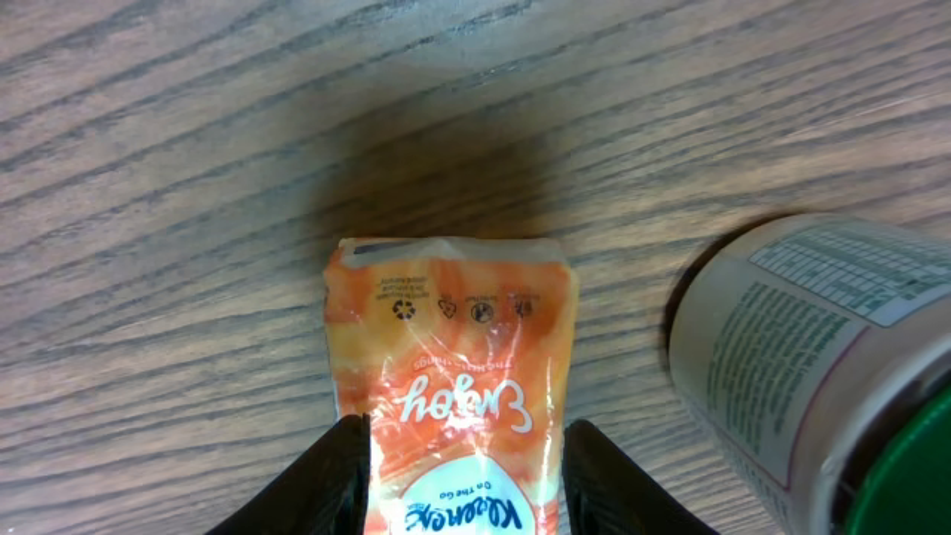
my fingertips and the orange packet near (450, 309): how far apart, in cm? approx. 2.9 centimeters
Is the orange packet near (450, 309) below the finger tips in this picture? no
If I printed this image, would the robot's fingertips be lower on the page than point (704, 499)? no
